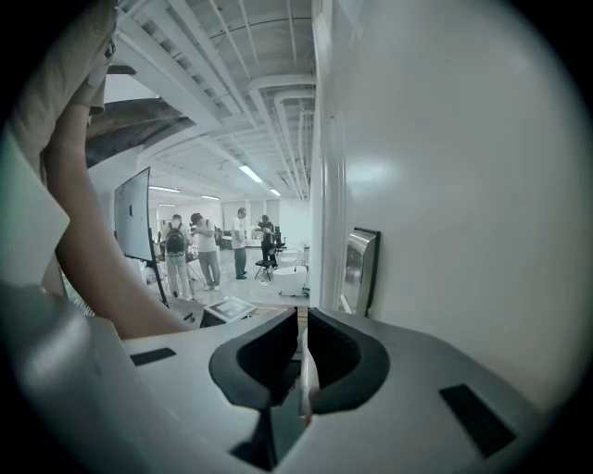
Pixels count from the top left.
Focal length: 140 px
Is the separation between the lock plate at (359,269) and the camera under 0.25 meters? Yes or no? Yes
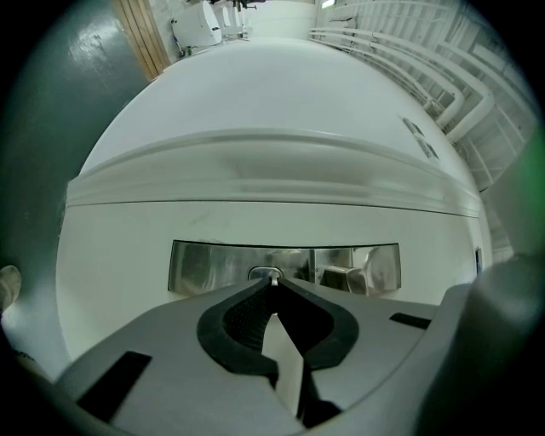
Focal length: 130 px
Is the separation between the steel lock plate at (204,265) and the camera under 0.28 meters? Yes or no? Yes
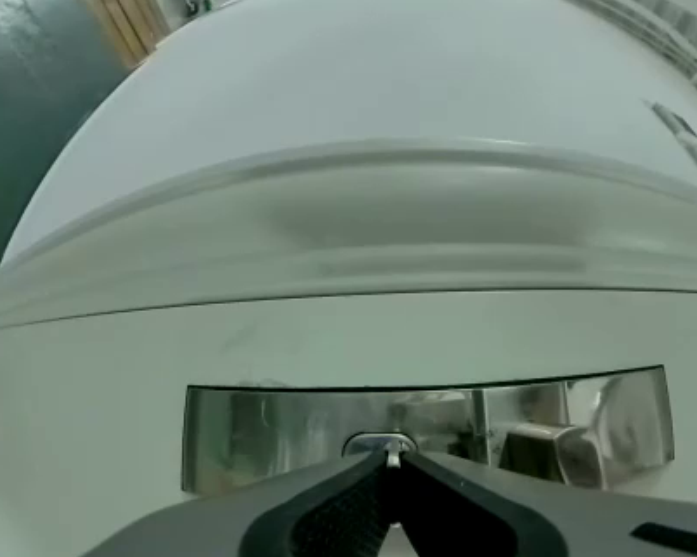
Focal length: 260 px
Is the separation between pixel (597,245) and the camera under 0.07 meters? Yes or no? No
